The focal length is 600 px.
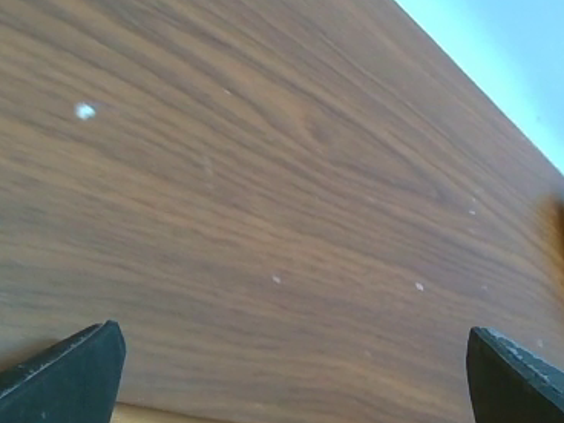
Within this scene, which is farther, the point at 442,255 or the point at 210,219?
the point at 442,255

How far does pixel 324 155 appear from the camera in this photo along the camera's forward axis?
280 mm

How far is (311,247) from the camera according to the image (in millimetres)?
247

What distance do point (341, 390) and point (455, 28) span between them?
0.354 m

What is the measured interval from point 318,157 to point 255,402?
121 millimetres

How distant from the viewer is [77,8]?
19.7 cm

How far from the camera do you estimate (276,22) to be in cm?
28.7

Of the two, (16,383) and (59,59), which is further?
(59,59)

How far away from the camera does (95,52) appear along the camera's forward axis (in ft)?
0.644

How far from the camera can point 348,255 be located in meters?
0.266

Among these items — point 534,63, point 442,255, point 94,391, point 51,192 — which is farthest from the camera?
point 534,63

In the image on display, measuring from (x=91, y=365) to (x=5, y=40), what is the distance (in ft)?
0.320

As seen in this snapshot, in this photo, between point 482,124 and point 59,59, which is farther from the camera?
point 482,124

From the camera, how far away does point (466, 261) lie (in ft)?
1.188

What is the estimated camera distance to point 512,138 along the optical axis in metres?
0.533

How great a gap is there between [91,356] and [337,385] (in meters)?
0.122

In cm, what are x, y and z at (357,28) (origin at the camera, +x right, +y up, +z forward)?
(4.5, 10.7, 35.5)

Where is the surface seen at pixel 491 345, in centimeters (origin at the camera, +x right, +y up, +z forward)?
(4.7, -3.0, 12.8)

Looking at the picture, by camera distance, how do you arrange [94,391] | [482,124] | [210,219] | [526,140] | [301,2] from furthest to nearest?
1. [526,140]
2. [482,124]
3. [301,2]
4. [210,219]
5. [94,391]

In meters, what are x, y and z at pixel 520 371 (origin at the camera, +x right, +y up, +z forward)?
(0.046, -0.031, 0.110)

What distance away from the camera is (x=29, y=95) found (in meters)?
0.173

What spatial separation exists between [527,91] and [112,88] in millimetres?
474

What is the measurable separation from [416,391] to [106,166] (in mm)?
173
